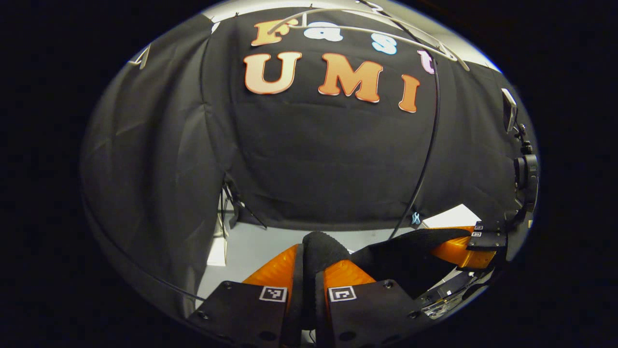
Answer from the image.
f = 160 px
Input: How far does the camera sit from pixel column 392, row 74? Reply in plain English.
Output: The depth of pixel column 392, row 74 is 58.2 cm.
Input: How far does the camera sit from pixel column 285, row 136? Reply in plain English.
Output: The depth of pixel column 285, row 136 is 74.4 cm.
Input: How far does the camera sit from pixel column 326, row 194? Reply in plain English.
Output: The depth of pixel column 326, row 194 is 90.0 cm.
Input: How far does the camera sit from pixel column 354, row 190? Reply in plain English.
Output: The depth of pixel column 354, row 190 is 89.5 cm.
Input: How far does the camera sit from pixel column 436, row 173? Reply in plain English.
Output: The depth of pixel column 436, row 173 is 69.6 cm.
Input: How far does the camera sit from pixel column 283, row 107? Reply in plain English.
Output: The depth of pixel column 283, row 107 is 68.0 cm.
